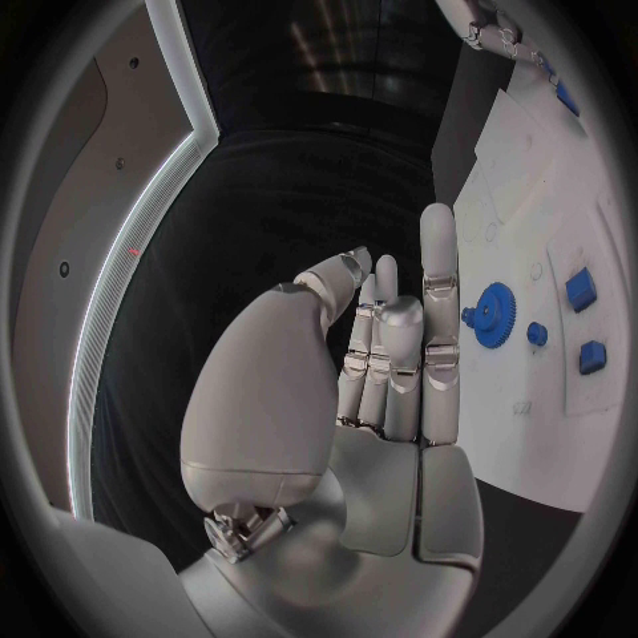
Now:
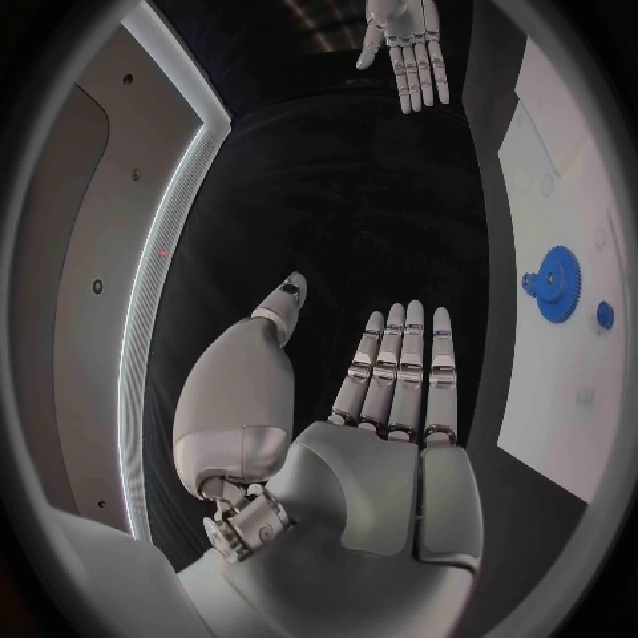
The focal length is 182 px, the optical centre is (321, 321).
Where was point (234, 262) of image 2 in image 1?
[202, 275]
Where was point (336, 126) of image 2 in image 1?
[316, 161]
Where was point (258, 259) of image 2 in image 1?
[226, 276]
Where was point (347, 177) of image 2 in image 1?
[320, 210]
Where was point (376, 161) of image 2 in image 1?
[349, 199]
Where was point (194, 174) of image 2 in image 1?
[175, 179]
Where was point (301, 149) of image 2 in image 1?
[280, 177]
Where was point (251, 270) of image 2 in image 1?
[219, 286]
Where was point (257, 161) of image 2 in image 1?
[237, 180]
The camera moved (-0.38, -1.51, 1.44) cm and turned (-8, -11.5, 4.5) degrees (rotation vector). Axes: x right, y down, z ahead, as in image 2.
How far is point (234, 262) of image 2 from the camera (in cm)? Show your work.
Match in image 1: (202, 275)
Lens distortion: too large to triangulate
Depth by eye ≈ 65.1 cm
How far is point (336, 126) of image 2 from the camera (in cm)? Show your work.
Match in image 1: (316, 161)
Lens distortion: too large to triangulate
Depth by eye ≈ 59.0 cm
